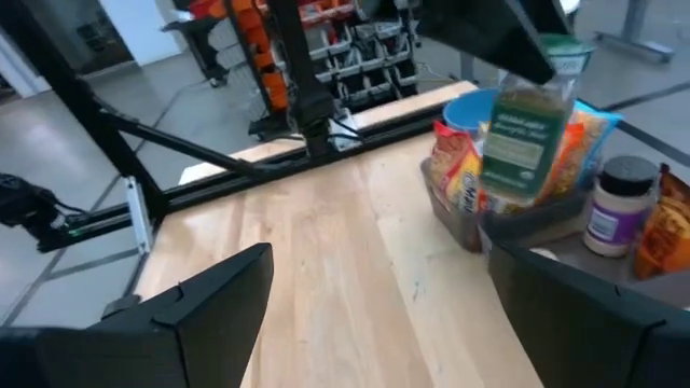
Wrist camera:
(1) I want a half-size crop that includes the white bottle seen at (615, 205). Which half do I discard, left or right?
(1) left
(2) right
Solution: 1
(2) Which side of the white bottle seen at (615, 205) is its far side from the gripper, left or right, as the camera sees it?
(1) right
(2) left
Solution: 1
